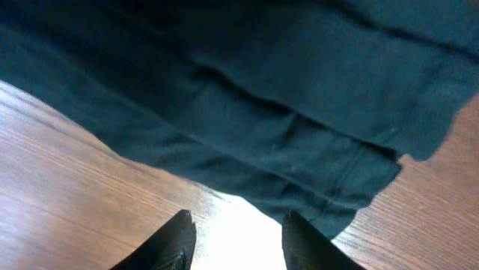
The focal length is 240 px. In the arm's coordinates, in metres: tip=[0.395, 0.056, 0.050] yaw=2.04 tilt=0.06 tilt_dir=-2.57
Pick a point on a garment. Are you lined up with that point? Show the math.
Garment: at (272, 98)
Where the gripper would land: (238, 162)
Gap right in the image ≈ 0.017 m
Gap up in the image ≈ 0.038 m
Image right, in the arm's axes = (cos(yaw), sin(yaw)) = (cos(2.04), sin(2.04)) = (-0.452, 0.892)
Image up, in the arm's axes = (-sin(yaw), cos(yaw)) = (-0.892, -0.452)
Move = gap right × image right + gap up × image up = 0.017 × (-0.452, 0.892) + 0.038 × (-0.892, -0.452) = (-0.042, -0.002) m
Target = tip + move = (0.395, 0.056) + (-0.042, -0.002) = (0.353, 0.054) m
Distance to move = √((-0.042)² + (-0.002)²) = 0.042 m
Lined up (within 0.02 m)? 0.042 ≥ 0.02, so no
